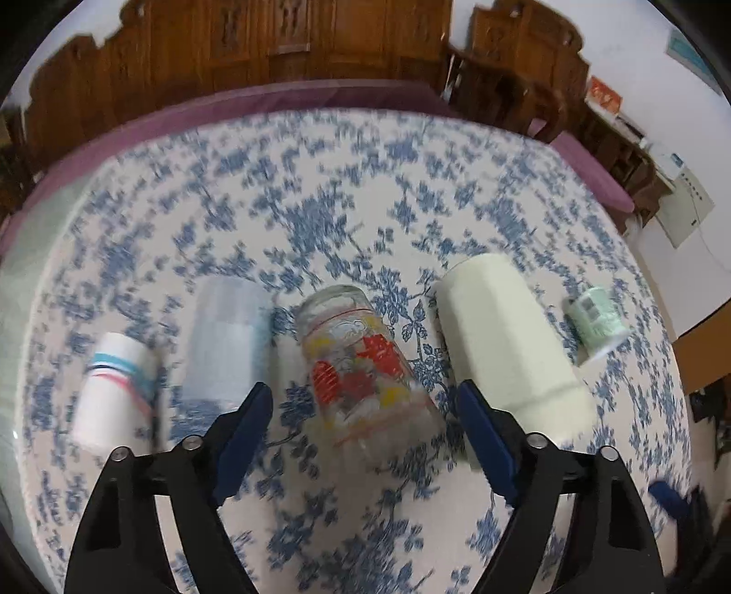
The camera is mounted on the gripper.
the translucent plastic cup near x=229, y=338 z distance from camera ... 15.8 cm
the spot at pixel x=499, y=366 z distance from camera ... 14.3 cm
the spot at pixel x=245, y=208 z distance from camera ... 26.8 cm
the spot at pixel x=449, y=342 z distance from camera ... 18.8 cm
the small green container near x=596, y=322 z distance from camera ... 20.1 cm
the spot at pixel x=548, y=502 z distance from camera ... 4.5 cm
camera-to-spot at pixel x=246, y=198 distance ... 27.6 cm
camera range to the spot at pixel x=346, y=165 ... 31.7 cm
